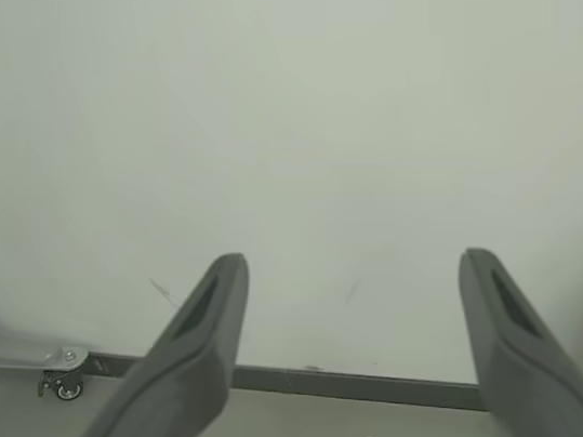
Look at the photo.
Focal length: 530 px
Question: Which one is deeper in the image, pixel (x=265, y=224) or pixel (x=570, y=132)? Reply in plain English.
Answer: When pixel (x=570, y=132) and pixel (x=265, y=224) are compared by camera distance, the farther is pixel (x=265, y=224).

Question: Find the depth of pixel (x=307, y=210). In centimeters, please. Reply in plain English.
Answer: The range from the camera to pixel (x=307, y=210) is 58.9 centimetres.

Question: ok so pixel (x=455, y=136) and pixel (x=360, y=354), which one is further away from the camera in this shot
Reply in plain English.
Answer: Out of pixel (x=455, y=136) and pixel (x=360, y=354), the one further from the camera is pixel (x=360, y=354).

